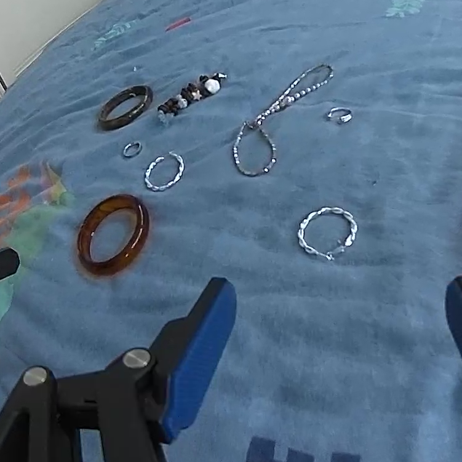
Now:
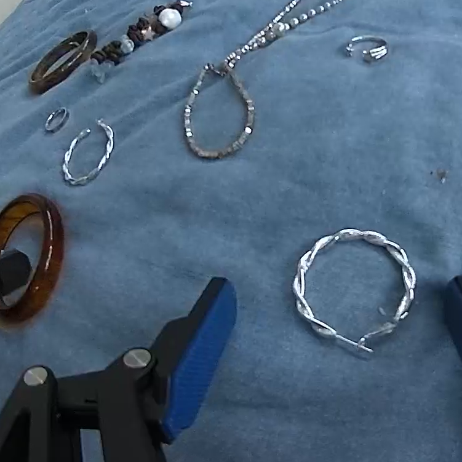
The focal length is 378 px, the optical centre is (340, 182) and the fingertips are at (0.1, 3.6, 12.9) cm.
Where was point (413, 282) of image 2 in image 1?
[355, 229]
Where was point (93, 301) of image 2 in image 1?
[179, 252]
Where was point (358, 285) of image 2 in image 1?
[329, 231]
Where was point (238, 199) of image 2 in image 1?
[268, 194]
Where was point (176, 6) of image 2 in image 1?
[216, 77]
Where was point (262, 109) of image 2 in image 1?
[281, 150]
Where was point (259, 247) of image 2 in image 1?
[280, 217]
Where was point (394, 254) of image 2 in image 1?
[346, 217]
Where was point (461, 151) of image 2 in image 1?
[384, 170]
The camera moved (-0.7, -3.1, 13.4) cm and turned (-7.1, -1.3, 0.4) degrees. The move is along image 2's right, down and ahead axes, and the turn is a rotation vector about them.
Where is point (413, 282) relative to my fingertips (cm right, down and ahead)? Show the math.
Match in image 1: (355, 229)
Lens distortion: small
With the camera's turn undone = (355, 229) rotated by (7.1, 1.3, -0.4) degrees = (364, 182)
Parallax in y = 182 - 282 = -100 px
Pixels from centre = 182 - 182 = 0 px
Depth = (focal length · move down - pixels from centre · move ahead) / parallax = (378 · (-3.1) - 0 · 13.4) / (-100) = (-1171.8 - 0) / (-100) = -1171.8 / (-100) = 11.7 cm
Right of the camera = (x - centre x) · depth / focal length = (413 - 340) · 11.7 / 378 = 2.3 cm
Down from the camera = (y - centre y) · depth / focal length = (282 - 182) · 11.7 / 378 = 3.1 cm
Offset = (right, down, depth) - fingertips = (2.3, 3.1, 11.7) - (0.1, 3.6, 12.9) = (2.2, -0.5, -1.2) cm
Is that point where the fingertips would close? maybe
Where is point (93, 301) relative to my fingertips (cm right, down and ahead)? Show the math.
Match in image 1: (179, 252)
Lens distortion: too large to triangulate
Depth ≈ 13.2 cm
Right of the camera ≈ -10.7 cm
Down from the camera ≈ 5.1 cm
Offset = (right, down, depth) - fingertips = (-10.7, 5.1, 13.2) - (0.1, 3.6, 12.9) = (-10.8, 1.5, 0.3) cm
Is that point where the fingertips would close? no
